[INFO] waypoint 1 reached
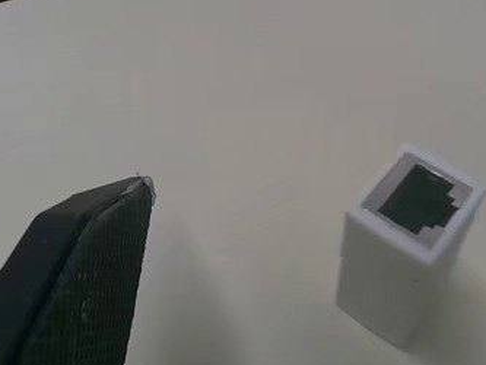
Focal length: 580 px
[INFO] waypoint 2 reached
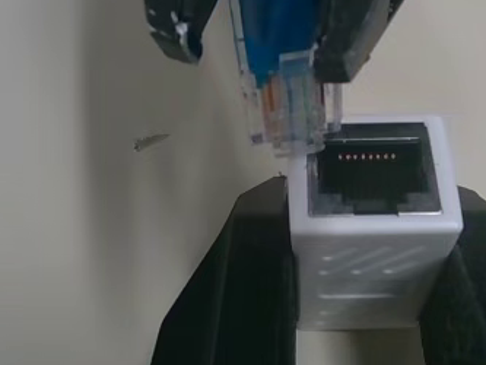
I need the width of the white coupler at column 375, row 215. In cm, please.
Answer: 2.1 cm
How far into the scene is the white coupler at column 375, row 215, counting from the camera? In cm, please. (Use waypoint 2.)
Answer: 7.0 cm
